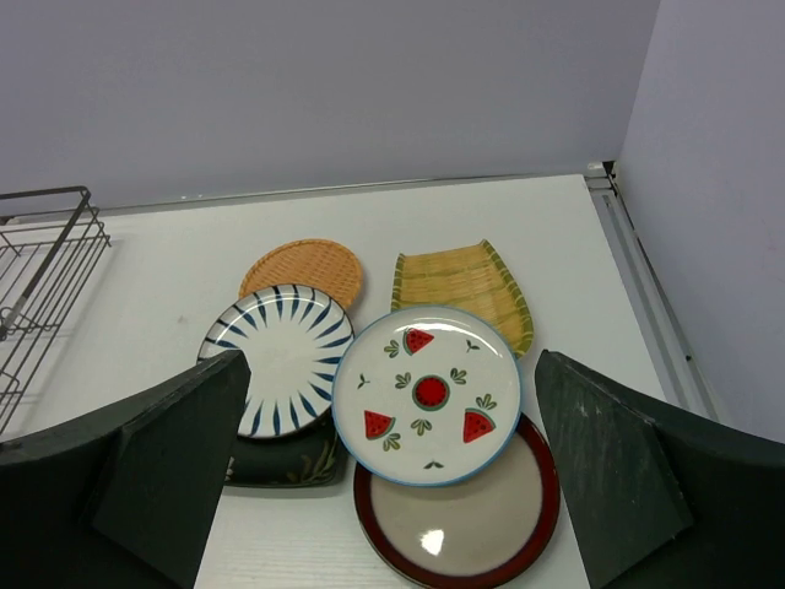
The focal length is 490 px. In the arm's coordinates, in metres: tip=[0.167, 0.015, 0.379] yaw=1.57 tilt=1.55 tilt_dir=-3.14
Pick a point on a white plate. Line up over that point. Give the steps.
White plate: at (429, 387)
Where the gripper would land: (451, 579)
Gap right in the image: about -0.010 m
Gap up in the image: about 0.184 m
Image right, in the arm's axes = (cos(yaw), sin(yaw)) = (cos(1.57), sin(1.57)) = (0.001, 1.000)
Image up, in the arm's axes = (-sin(yaw), cos(yaw)) = (-1.000, 0.001)
Move = gap right * image right + gap up * image up = -0.010 * (0.001, 1.000) + 0.184 * (-1.000, 0.001) = (-0.184, -0.010) m
New position = tip + move = (0.167, 0.015) + (-0.184, -0.010) = (-0.017, 0.005) m
Length of the move = sqrt((-0.184)^2 + (-0.010)^2) = 0.184 m
Lined up to begin with (within 0.02 m)? 0.184 >= 0.02, so no
